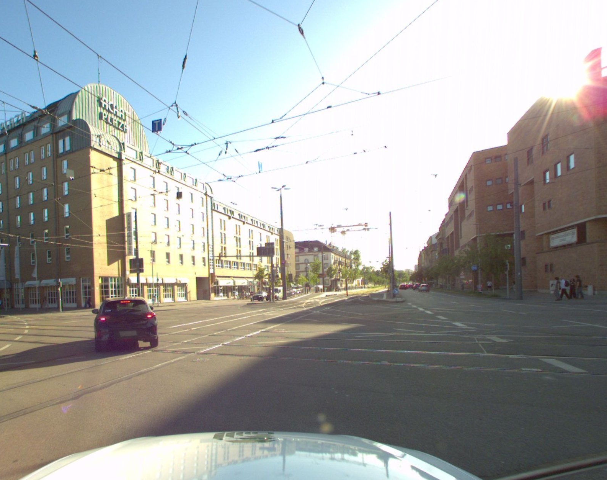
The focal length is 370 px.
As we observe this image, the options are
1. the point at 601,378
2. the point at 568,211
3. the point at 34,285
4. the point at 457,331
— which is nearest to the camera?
the point at 601,378

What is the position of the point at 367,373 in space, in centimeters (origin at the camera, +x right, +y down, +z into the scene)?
(100, 217, 614)

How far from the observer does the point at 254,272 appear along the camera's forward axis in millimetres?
78271

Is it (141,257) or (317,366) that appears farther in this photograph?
(141,257)

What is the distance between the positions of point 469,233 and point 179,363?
71.6m

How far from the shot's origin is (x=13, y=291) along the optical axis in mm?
46575

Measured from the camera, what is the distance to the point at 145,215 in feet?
167

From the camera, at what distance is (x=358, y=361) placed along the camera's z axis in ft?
23.7

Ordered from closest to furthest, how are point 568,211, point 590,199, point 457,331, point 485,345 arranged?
point 485,345 < point 457,331 < point 590,199 < point 568,211

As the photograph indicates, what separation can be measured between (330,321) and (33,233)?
4866 cm

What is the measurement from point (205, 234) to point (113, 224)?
24414 millimetres

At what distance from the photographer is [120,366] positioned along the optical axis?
21.1ft

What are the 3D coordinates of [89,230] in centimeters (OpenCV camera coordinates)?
(-2581, -132, 4127)

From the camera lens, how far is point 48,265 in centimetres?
4367

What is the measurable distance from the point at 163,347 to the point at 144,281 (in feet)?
148

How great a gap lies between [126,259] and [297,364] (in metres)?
45.6

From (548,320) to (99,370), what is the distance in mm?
14524

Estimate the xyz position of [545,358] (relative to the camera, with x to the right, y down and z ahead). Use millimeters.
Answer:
(4441, 2249, 7678)

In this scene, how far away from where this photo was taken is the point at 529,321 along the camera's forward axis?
14.2m

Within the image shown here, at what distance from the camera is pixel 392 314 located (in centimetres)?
1808

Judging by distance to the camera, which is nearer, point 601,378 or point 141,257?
point 601,378

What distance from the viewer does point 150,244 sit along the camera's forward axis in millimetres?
51582

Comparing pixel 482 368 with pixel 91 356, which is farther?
pixel 91 356
